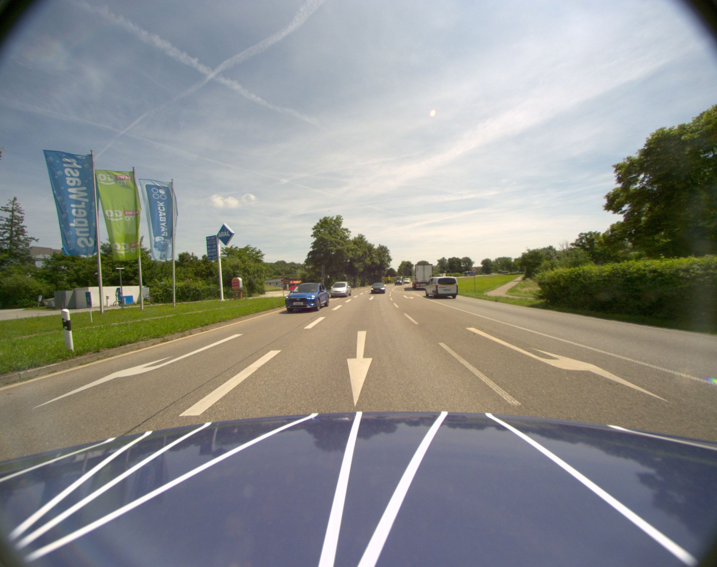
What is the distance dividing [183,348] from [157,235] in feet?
51.9

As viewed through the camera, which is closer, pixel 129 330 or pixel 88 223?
pixel 129 330

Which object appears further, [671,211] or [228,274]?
[228,274]

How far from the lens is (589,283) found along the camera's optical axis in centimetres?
1070

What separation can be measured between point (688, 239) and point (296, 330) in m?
18.8

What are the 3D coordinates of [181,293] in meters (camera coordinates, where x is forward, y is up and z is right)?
(28.95, -0.87, -20.58)

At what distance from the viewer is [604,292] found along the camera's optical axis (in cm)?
998

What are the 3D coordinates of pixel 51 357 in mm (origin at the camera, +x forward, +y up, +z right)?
(5834, -1634, -7146)

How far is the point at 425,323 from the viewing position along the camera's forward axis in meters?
9.60

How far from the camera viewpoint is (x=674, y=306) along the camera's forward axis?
25.6 ft

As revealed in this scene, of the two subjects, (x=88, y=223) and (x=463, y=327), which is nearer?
(x=463, y=327)

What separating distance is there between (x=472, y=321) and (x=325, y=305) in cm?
980

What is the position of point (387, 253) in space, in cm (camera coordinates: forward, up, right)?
(7809, 1005, 840)

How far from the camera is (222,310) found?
15.8 m

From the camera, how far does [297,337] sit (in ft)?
26.4

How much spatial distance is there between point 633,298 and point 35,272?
65.7 m

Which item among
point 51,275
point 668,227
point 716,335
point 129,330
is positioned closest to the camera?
point 716,335

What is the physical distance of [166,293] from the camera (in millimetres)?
27832

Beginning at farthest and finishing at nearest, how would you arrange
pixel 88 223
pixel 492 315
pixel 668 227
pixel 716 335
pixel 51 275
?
pixel 51 275 > pixel 88 223 > pixel 668 227 > pixel 492 315 > pixel 716 335

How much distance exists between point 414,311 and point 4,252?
62.6 meters

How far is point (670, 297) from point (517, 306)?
6866mm

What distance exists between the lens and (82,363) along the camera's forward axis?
18.3 feet

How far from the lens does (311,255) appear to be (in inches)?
1808
